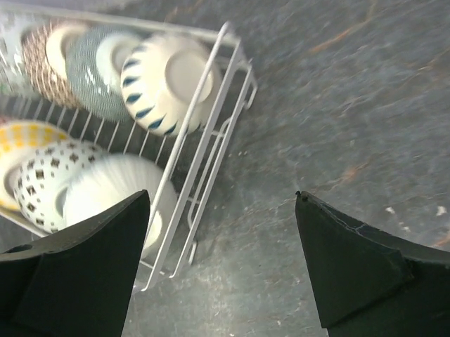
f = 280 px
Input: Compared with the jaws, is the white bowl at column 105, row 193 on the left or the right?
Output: left
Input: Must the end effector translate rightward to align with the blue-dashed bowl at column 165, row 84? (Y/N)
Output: N
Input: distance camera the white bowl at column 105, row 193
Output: ~24.9 centimeters
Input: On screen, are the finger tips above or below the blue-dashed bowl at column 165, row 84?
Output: below
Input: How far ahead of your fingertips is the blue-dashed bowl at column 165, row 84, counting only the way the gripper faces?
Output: ~14.5 centimeters
